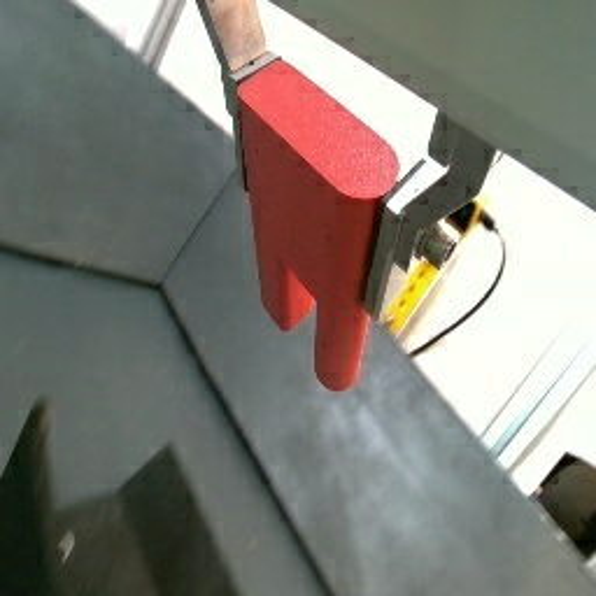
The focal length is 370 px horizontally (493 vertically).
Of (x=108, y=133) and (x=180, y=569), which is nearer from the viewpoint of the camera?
(x=180, y=569)

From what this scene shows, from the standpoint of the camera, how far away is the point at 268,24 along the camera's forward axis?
2.348 ft

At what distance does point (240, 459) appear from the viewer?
0.363 meters

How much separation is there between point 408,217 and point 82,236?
357mm

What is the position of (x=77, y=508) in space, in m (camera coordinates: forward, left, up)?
(0.217, 0.128, -0.094)

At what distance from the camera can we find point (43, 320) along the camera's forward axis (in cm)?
30.6

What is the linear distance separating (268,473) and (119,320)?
194 millimetres

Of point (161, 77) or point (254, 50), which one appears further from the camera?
point (161, 77)

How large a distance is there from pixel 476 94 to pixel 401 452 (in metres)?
0.337

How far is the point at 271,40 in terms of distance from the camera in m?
0.710

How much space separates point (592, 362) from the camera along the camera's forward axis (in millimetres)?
394

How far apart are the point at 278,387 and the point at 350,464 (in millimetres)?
97

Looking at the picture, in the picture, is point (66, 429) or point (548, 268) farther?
point (548, 268)

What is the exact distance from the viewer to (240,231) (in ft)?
1.698

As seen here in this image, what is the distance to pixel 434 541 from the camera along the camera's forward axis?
338 mm

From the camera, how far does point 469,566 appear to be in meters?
0.330

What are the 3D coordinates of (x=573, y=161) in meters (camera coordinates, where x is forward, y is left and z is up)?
(0.080, -0.063, 0.023)

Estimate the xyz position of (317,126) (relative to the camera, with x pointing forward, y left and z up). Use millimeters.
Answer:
(160, -12, 57)

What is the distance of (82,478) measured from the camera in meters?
0.240

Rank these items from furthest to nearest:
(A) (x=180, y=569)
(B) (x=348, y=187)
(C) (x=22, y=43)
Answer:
(C) (x=22, y=43) > (A) (x=180, y=569) > (B) (x=348, y=187)

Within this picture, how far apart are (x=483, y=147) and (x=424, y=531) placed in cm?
30.8

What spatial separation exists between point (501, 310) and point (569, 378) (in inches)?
3.91

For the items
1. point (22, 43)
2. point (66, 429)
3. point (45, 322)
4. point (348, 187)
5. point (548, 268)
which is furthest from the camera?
point (548, 268)
